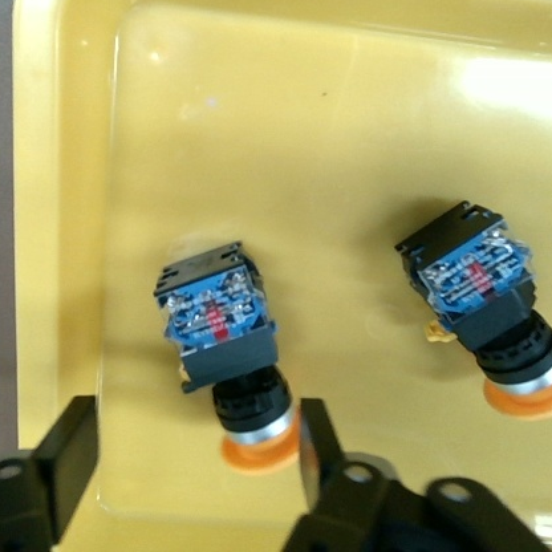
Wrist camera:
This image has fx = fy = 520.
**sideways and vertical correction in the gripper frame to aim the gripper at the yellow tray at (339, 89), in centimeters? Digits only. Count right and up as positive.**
(+4.8, +10.9)

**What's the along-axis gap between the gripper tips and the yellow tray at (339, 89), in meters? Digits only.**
0.032

